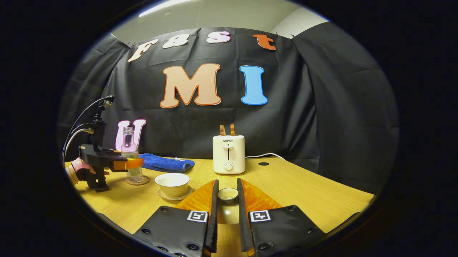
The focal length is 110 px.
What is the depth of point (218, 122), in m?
0.733
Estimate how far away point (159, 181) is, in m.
0.236
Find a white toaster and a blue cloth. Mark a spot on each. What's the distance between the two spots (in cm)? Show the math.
White toaster: pixel (228, 144), depth ≈ 46.6 cm
Blue cloth: pixel (155, 162), depth ≈ 44.8 cm
Offset across the image ≈ 36.9 cm
Depth offset = 46.6 - 44.8 = 1.8 cm
Straight-line distance = √(offset across the image² + depth offset²) = √(36.9² + 1.8²) = 36.9 cm
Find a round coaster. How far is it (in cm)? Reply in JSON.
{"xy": [161, 193], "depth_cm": 22.1}
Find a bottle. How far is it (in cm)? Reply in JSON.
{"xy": [132, 152], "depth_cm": 26.9}
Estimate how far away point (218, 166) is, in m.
0.464
